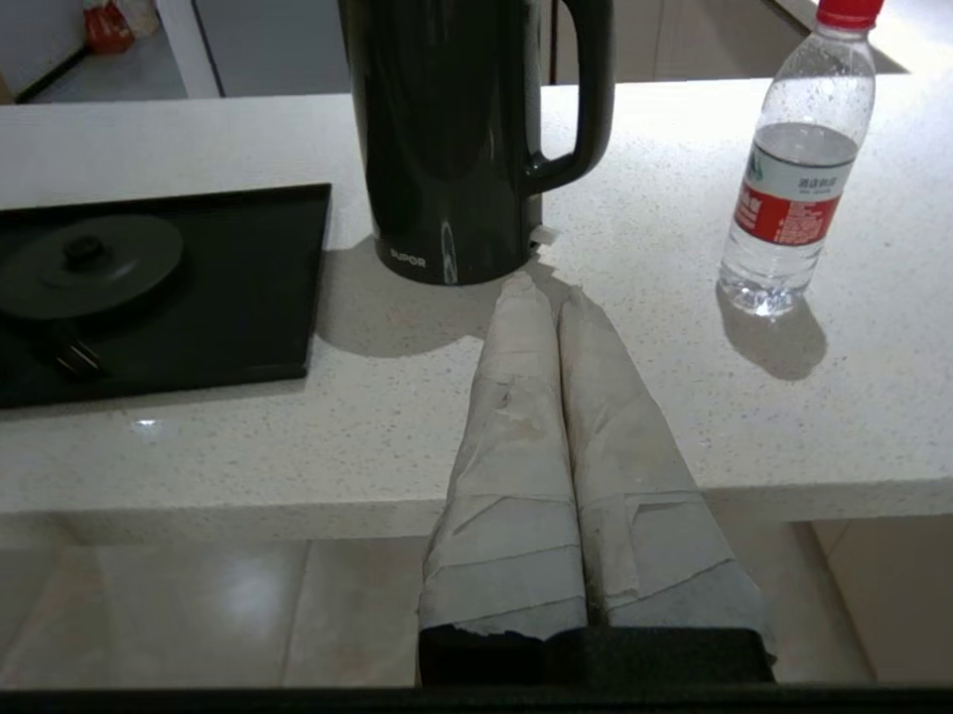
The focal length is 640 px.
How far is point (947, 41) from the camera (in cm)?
84.0
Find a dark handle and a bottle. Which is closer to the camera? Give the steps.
Dark handle: pixel (551, 172), depth: about 44.3 cm
Bottle: pixel (820, 97), depth: about 35.3 cm
Comparison: 35.3 < 44.3
Closer to the camera: bottle
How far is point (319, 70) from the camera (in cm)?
196.8
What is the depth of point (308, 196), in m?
0.571
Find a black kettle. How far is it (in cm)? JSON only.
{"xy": [441, 53], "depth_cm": 38.1}
